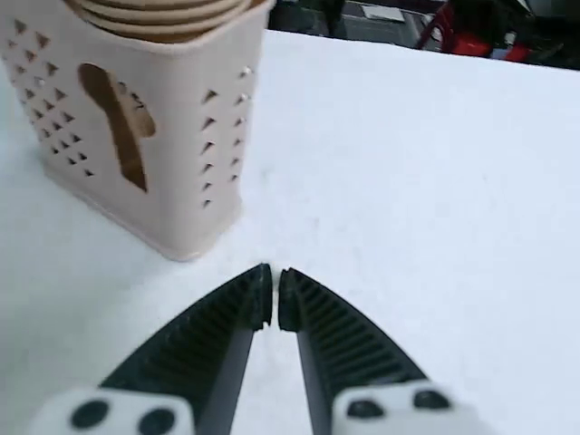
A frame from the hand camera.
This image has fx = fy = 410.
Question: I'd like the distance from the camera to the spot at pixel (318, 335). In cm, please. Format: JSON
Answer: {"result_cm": 10.2}

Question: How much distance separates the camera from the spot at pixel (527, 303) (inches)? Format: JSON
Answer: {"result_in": 11.9}

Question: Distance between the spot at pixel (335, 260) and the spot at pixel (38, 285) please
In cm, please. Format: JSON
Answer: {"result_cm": 19.3}

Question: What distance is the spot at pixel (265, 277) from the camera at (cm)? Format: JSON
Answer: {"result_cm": 13.2}

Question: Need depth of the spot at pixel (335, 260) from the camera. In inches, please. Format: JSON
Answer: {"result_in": 11.7}

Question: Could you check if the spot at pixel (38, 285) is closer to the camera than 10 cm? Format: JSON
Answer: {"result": false}

